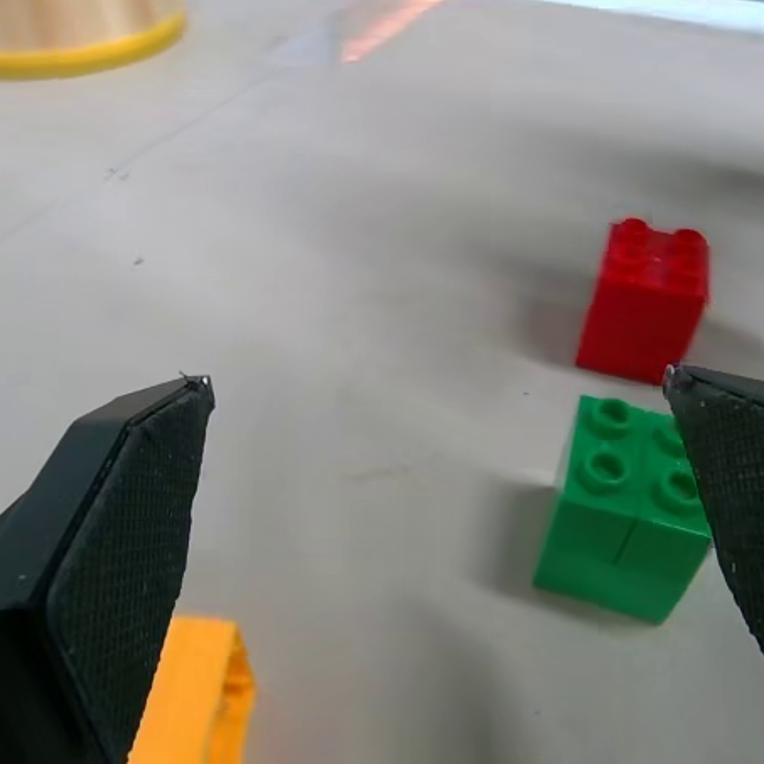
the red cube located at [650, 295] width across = 1.2 inches
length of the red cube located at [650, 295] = 1.9 inches
